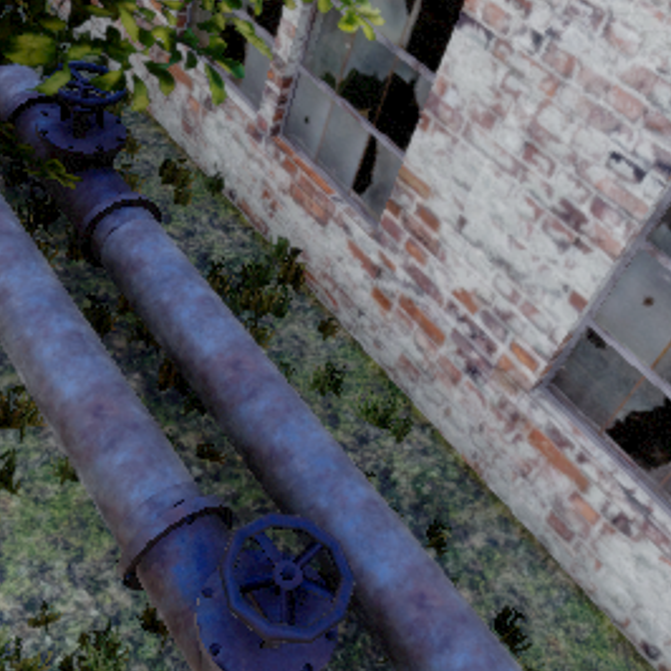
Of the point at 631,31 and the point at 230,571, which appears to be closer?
the point at 230,571

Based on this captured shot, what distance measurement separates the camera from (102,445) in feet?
16.4

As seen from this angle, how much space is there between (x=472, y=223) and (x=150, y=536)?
11.5 feet

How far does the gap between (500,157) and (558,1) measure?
1195 millimetres

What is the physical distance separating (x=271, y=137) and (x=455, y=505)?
13.3 ft

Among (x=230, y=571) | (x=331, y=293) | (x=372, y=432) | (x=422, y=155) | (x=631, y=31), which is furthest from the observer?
(x=331, y=293)

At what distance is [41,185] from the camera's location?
766 cm

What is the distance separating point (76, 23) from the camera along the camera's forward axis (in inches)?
148

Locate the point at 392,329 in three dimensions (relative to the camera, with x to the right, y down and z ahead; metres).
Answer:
(0.52, -0.08, 7.62)

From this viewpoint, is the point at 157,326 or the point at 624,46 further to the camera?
the point at 157,326

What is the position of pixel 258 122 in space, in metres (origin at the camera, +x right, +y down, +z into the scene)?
(-0.81, -2.24, 8.26)

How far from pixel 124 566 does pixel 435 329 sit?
353 cm

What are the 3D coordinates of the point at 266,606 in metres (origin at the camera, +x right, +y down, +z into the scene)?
(-0.34, 1.30, 3.99)

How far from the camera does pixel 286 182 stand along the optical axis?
8.20m

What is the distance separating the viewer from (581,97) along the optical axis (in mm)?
5394

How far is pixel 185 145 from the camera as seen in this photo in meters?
9.51

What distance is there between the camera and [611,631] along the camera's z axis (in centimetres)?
657

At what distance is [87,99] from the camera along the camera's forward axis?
6.25 m

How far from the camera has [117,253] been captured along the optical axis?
20.7 feet

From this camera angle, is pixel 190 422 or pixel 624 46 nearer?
pixel 624 46

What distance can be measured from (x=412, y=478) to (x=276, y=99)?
389 centimetres

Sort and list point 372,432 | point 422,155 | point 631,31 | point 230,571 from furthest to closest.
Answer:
point 372,432, point 422,155, point 631,31, point 230,571

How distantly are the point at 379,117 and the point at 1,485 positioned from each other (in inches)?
214
